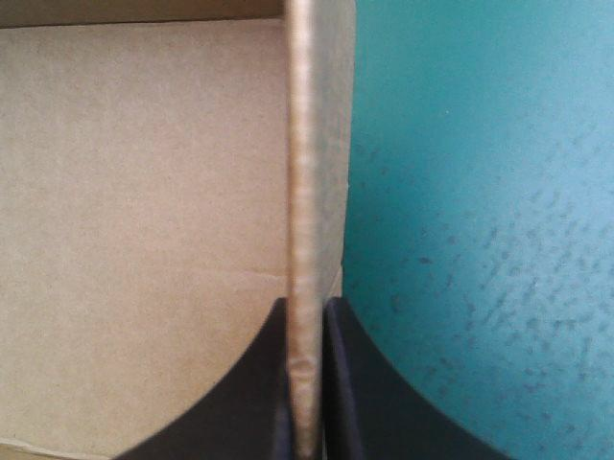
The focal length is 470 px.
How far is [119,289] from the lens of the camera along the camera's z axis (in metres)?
0.201

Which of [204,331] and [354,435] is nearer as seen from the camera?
[354,435]

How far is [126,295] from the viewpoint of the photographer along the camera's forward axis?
7.91 inches

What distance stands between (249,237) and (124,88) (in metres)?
0.077

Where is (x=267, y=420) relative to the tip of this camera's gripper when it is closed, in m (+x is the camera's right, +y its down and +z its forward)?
(-0.007, -0.002, -0.054)

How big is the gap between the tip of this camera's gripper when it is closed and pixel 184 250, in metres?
0.088

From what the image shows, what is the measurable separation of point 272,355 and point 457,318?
14.1 centimetres

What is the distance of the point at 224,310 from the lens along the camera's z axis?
19.2cm

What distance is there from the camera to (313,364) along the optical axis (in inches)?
3.59

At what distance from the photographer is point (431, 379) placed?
20.6 cm

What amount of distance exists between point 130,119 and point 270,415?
0.151 m

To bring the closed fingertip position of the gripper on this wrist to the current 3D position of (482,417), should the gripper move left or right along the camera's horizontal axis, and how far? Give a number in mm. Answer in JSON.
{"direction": "right", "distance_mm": 70}

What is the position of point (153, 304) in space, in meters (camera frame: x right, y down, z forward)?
(-0.064, 0.040, 0.199)

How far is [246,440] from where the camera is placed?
63 millimetres

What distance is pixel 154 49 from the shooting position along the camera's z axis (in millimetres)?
184

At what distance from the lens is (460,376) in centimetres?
20.2

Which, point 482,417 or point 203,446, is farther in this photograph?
point 482,417

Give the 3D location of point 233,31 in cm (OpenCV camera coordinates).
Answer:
(-2.7, -6.6, 17.8)

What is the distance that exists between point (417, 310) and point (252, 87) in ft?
0.400

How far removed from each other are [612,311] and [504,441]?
66 millimetres

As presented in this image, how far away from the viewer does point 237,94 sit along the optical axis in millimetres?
180

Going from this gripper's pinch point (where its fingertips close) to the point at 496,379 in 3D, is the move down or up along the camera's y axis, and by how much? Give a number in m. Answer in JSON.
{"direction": "down", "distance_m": 0.039}

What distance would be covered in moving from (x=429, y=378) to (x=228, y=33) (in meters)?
0.164

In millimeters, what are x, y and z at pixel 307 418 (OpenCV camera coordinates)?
(0, 39, 88)

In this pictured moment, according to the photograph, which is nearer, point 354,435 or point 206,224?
point 354,435
